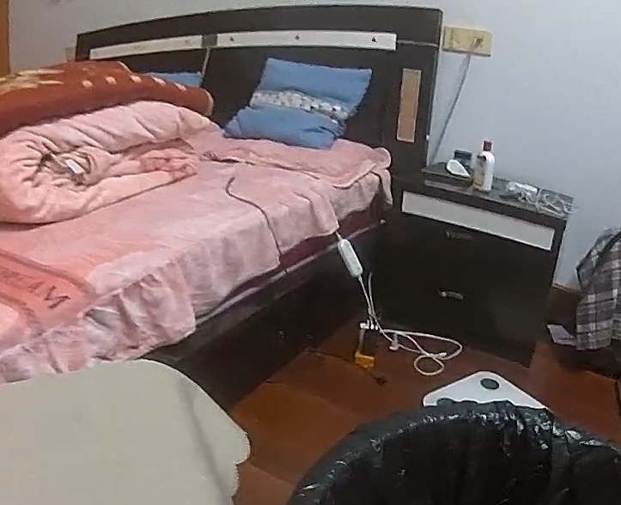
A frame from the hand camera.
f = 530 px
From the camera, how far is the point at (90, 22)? 2.50 m
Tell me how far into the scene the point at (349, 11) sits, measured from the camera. 1.80 m
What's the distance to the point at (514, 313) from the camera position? 1.44 m
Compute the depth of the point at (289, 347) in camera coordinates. 1.38 m
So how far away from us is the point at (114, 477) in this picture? 0.34 m
